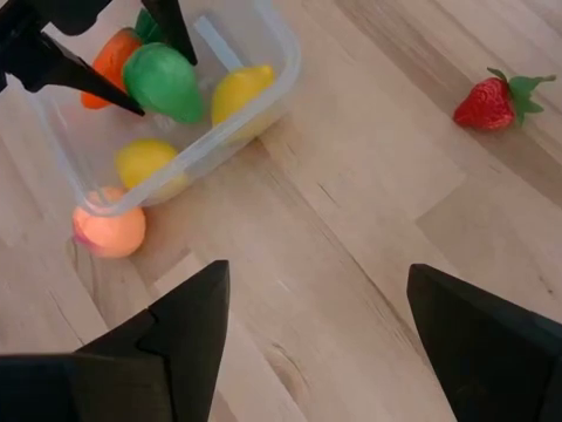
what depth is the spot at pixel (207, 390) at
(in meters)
Estimated at 0.084m.
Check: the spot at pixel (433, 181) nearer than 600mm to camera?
Yes
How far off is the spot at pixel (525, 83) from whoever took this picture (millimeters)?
That's 229mm.
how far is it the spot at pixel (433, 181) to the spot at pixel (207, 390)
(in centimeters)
It's about 22.0cm.
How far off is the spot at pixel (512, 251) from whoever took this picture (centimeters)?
Around 24.1cm.
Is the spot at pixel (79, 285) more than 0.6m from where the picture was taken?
No
